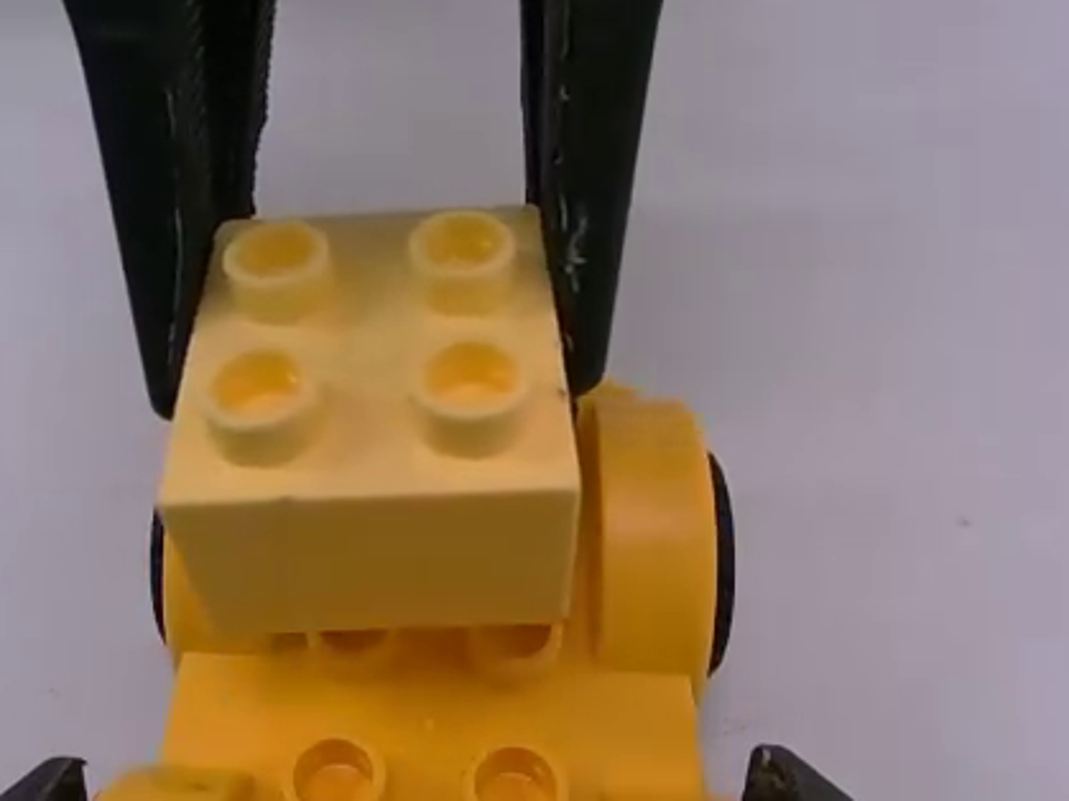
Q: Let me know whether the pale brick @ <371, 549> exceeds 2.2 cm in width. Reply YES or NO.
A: YES
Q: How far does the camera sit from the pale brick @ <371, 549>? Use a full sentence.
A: The z-distance from the camera to the pale brick @ <371, 549> is 8.6 cm.
